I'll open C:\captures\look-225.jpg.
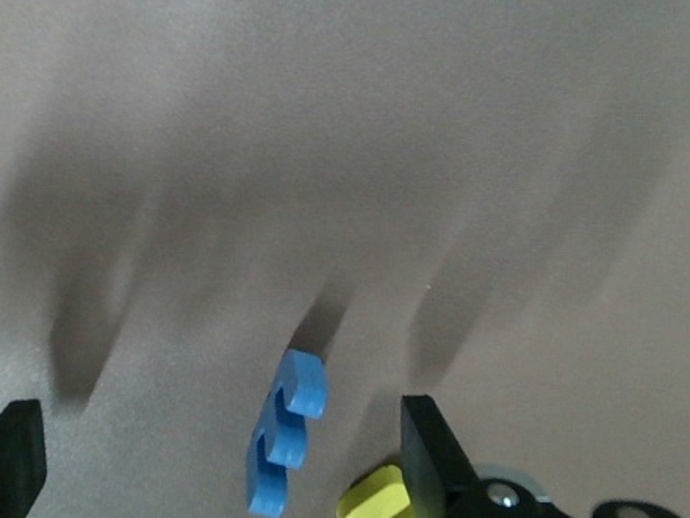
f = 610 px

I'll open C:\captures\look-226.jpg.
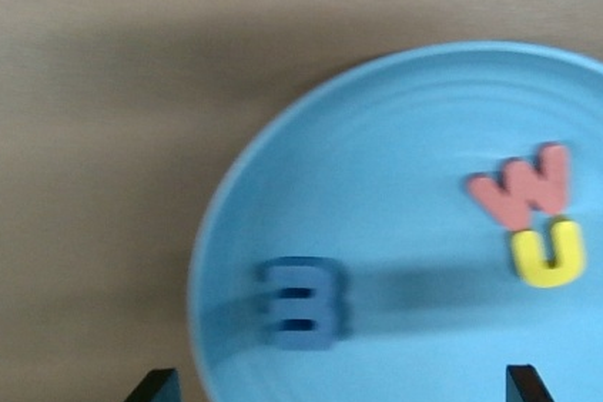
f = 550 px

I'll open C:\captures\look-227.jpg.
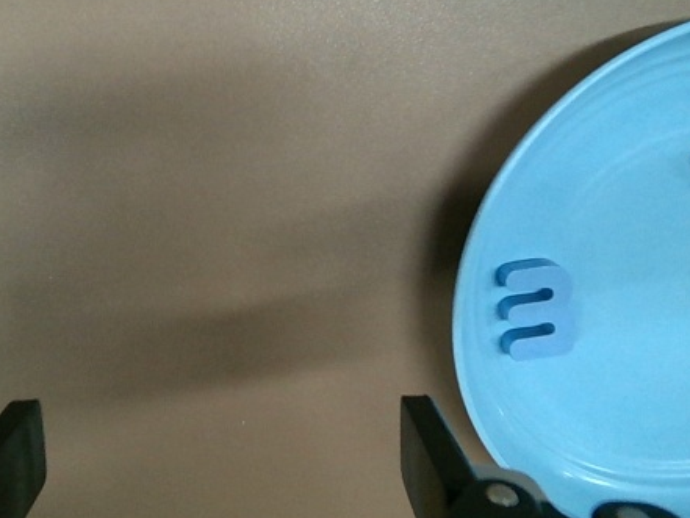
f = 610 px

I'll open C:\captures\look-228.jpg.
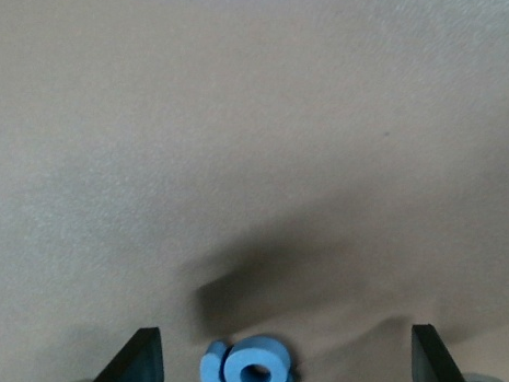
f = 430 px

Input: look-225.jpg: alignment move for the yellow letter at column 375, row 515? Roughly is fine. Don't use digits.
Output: Right: four centimetres and down: three centimetres.
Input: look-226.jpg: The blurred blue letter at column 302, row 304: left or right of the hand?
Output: Left.
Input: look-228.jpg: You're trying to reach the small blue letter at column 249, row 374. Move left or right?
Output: Left.
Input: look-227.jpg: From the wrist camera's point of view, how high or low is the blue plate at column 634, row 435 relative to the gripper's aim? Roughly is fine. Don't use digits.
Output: Down: four centimetres.
